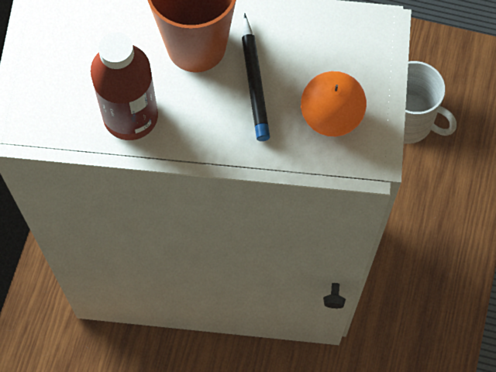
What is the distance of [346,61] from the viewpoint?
1.139 m

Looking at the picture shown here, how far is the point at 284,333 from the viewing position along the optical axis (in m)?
1.629

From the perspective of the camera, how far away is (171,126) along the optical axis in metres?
1.112

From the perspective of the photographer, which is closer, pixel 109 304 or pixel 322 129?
pixel 322 129

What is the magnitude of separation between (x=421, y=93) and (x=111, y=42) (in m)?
0.898

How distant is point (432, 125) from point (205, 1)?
0.727m

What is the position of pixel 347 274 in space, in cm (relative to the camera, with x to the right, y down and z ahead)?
(11.9, 10.6, 133.6)

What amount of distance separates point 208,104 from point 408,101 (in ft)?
2.461

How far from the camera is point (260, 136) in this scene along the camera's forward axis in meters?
1.094

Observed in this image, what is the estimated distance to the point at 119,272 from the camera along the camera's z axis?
1.426m

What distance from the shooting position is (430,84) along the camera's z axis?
5.735ft

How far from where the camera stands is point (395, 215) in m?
1.739

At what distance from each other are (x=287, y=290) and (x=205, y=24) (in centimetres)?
49.4

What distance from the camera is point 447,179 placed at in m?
1.761

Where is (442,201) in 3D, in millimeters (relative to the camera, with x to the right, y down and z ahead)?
(304, 25, 1747)

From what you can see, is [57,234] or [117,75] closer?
[117,75]

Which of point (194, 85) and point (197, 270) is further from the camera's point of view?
point (197, 270)
